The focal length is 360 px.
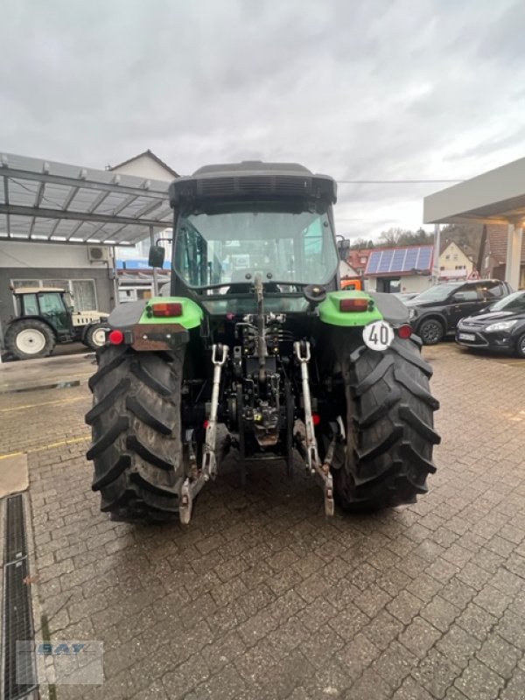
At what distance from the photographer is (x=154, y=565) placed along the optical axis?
226cm

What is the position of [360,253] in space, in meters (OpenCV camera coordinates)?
(9.78, -9.70, 36.56)

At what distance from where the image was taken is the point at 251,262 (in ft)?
9.52

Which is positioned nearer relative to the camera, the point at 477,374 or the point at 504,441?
the point at 504,441

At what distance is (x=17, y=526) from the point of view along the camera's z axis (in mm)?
2779

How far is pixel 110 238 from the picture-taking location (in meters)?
15.4

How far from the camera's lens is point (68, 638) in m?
1.82

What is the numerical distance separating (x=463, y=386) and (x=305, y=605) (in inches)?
218

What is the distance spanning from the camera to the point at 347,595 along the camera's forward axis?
2.01 m

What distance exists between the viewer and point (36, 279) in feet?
50.3

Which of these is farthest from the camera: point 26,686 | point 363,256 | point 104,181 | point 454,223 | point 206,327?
point 363,256

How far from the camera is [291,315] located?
2797 mm

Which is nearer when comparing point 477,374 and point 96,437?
point 96,437

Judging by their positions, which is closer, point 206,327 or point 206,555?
point 206,555

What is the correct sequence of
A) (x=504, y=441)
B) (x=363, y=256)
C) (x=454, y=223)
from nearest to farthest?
(x=504, y=441)
(x=454, y=223)
(x=363, y=256)

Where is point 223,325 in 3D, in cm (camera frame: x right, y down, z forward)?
(-31, -20, 291)

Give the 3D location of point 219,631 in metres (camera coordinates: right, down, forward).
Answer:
(-0.22, 1.41, 1.82)

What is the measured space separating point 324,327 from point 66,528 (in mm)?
2462

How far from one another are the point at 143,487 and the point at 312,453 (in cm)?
103

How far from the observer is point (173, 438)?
222 centimetres

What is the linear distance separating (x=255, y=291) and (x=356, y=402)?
1.00m

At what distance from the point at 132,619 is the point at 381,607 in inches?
51.8

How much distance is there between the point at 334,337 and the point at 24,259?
1651 centimetres
